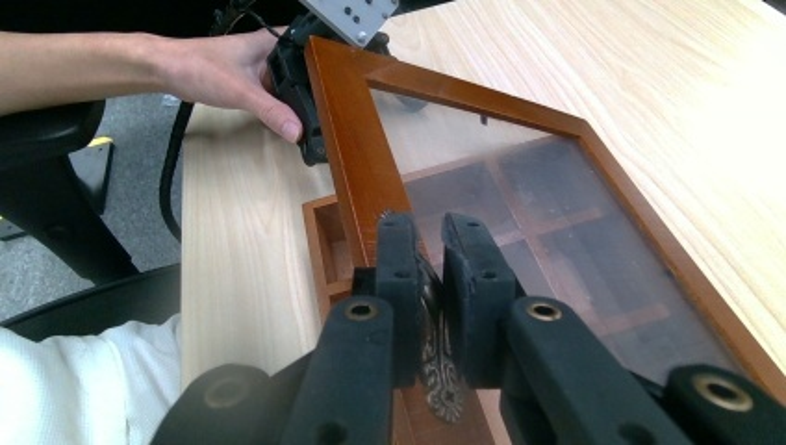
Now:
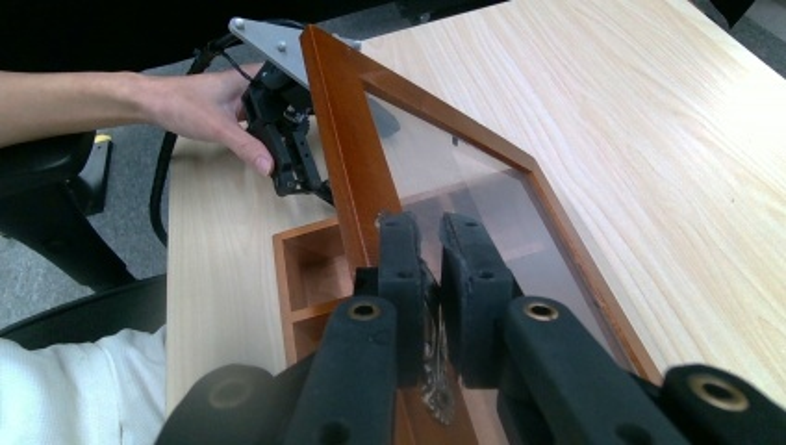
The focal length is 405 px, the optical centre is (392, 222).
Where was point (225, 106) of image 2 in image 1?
[248, 69]
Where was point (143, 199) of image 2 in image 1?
[145, 200]
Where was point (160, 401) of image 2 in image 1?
[170, 395]
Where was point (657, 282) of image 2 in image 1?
[724, 256]
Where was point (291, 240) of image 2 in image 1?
[323, 209]
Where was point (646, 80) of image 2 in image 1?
[688, 53]
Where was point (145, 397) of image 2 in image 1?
[155, 391]
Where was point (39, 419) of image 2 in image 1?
[38, 413]
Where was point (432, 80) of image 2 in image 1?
[461, 56]
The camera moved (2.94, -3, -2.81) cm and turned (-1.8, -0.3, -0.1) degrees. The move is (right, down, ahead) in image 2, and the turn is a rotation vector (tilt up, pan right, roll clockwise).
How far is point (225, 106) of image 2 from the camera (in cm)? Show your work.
In image 1: (248, 69)
Lens distortion: small
With the camera's turn undone = (248, 69) rotated by (1.8, 0.3, 0.1) degrees = (249, 54)
Disparity in y = 54 - 106 = -52 px
Pixels from centre = 54 - 222 = -168 px
Depth = (focal length · move down - pixels from centre · move ahead) / disparity = (405 · (-3) - (-168) · (-2.81)) / (-52) = (-1215 - 472.08) / (-52) = -1687.08 / (-52) = 32.4 cm
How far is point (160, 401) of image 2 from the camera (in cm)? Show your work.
In image 1: (170, 395)
Lens distortion: small
With the camera's turn undone = (170, 395) rotated by (1.8, 0.3, 0.1) degrees = (175, 379)
Disparity in y = 379 - 401 = -22 px
Pixels from centre = 379 - 222 = 157 px
Depth = (focal length · move down - pixels from centre · move ahead) / disparity = (405 · (-3) - 157 · (-2.81)) / (-22) = (-1215 - (-441.17)) / (-22) = -773.83 / (-22) = 35.2 cm
